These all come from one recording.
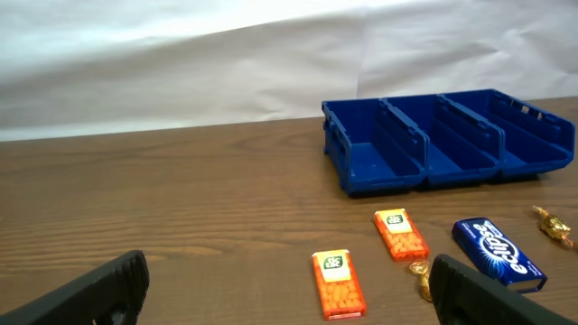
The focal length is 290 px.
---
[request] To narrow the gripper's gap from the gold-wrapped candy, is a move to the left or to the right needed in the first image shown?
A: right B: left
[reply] A: right
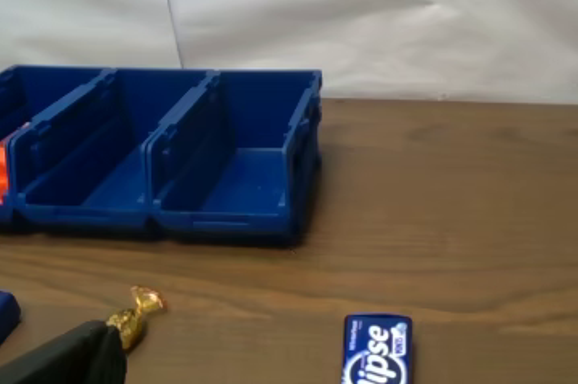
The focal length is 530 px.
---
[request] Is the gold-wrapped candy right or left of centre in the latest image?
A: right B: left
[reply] B: left
